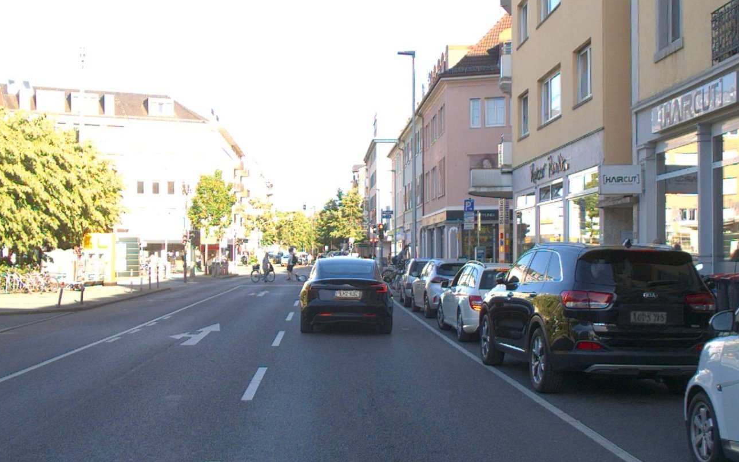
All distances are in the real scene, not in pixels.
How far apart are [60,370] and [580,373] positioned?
6.93 meters

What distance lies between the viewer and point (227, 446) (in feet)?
24.0

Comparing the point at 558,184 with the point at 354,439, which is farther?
the point at 558,184

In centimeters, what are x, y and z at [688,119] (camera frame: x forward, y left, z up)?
(1749, -597, 199)

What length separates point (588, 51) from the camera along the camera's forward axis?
25405 mm

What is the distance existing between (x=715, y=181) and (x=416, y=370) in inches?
308

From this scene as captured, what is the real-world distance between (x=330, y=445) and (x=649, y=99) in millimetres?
14688

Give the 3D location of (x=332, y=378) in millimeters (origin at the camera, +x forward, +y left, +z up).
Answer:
(11668, 471, -1781)

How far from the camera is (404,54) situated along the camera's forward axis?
34247 mm

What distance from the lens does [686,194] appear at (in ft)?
67.3

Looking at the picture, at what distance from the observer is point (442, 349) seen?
1567 cm

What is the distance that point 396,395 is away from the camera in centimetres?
1017

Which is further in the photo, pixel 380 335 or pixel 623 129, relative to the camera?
pixel 623 129

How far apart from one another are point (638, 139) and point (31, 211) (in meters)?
24.7

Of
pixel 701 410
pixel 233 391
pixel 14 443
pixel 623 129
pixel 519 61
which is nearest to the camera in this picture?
pixel 701 410

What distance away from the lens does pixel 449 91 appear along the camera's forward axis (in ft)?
175

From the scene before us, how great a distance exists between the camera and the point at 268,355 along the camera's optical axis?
1425 cm

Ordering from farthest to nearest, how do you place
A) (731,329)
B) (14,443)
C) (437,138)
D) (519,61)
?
(437,138)
(519,61)
(14,443)
(731,329)

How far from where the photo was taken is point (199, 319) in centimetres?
2218

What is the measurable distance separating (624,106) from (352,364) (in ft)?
42.3

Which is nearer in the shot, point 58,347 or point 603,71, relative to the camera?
point 58,347

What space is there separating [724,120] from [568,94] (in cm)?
1020

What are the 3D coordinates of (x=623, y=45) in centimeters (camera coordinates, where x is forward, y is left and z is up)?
(2326, -631, 441)
